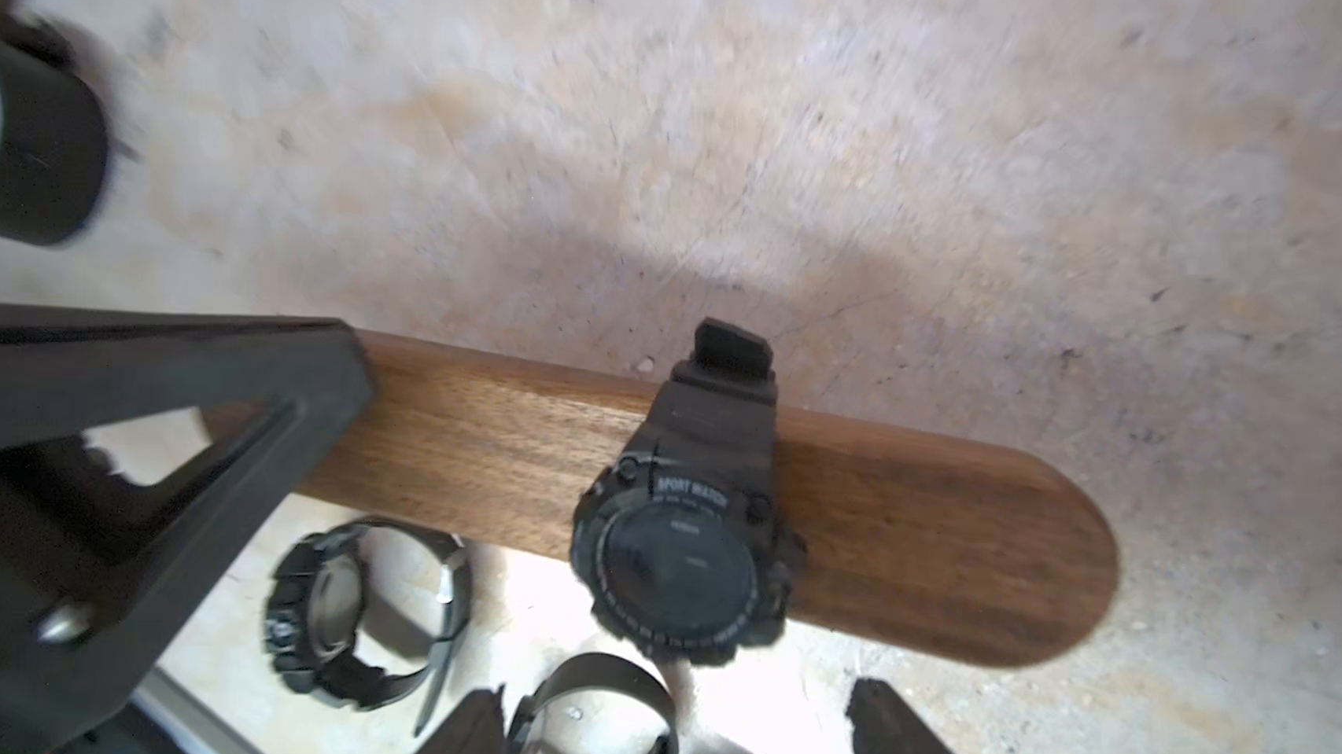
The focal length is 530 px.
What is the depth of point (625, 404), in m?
0.131
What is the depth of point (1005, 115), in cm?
19.5
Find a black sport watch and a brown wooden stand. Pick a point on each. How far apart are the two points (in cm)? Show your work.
Black sport watch: at (690, 557), depth ≈ 11.5 cm
Brown wooden stand: at (962, 549), depth ≈ 12.2 cm
Difference in the image plane ≈ 6.3 cm
Depth difference = 12.2 - 11.5 = 0.7 cm
Straight-line distance = √(difference in the image plane² + depth difference²) = √(6.3² + 0.7²) = 6.3 cm
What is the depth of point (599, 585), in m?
0.123
